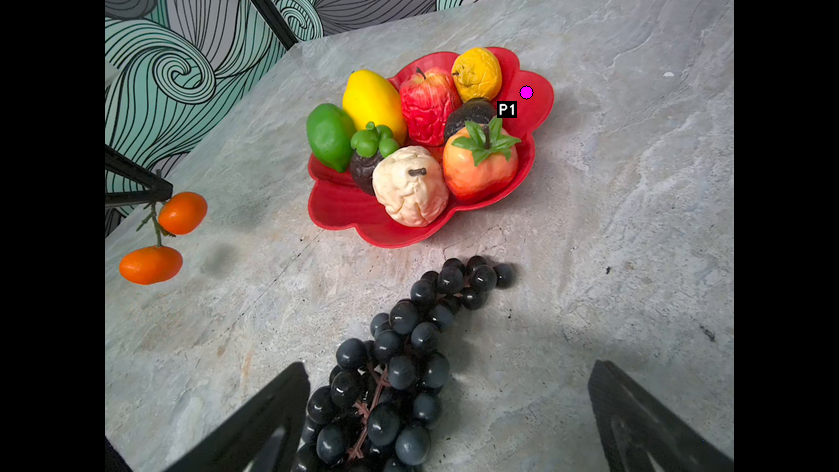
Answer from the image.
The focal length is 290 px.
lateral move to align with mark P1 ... 7.7 centimetres right
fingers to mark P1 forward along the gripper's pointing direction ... 22.7 centimetres
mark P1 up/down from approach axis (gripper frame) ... 6.2 centimetres up
